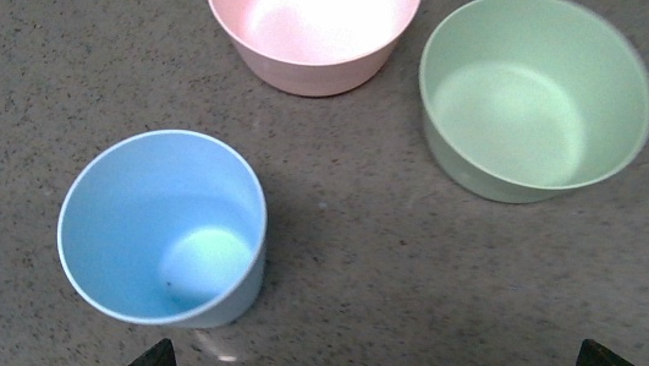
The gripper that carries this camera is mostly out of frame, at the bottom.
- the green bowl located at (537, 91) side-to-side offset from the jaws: right by 11.8 centimeters
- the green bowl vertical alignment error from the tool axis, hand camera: up by 0.3 centimeters
